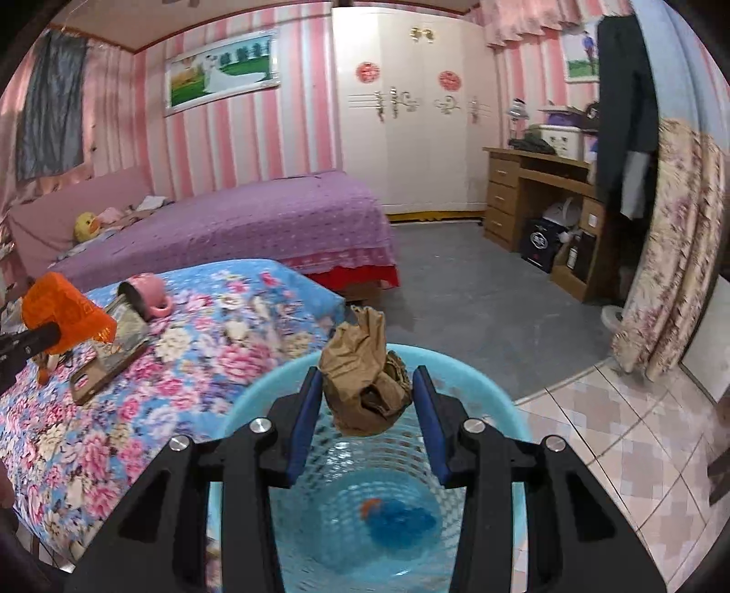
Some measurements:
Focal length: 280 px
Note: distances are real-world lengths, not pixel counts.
A straight line from the spot at pixel [305, 86] to the spot at pixel [314, 127] would be 0.49 metres long.
A straight line from the spot at pixel [464, 113] to the spot at pixel [356, 134] would be 1.05 metres long.
A straight line from the spot at pixel [362, 533] to the spot at pixel [440, 110] would be 2.75 metres long.
Measured from the camera, the farther of the spot at pixel [314, 127] and the spot at pixel [464, 113] is the spot at pixel [314, 127].
